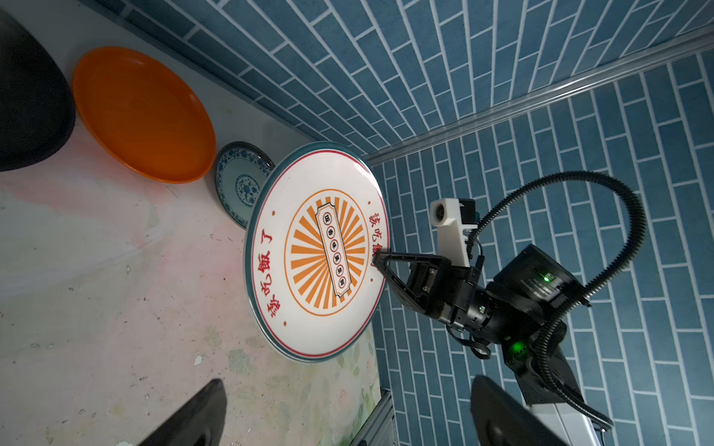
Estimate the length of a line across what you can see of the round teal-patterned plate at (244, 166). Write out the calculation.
Actual span ≈ 12.4 cm
Edges: (224, 208), (253, 145)
Span in pixels = √((253 − 224)² + (208 − 145)²) = 69 px
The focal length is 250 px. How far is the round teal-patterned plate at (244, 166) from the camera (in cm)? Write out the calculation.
Distance = focal length × actual span ÷ span in pixels = 250 × 12.4 ÷ 69 = 44.9 cm
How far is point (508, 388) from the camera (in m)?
0.668
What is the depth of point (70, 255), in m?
0.243
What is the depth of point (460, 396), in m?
0.726
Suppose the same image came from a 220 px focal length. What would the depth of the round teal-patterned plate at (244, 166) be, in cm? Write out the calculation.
Distance = focal length × actual span ÷ span in pixels = 220 × 12.4 ÷ 69 = 39.5 cm
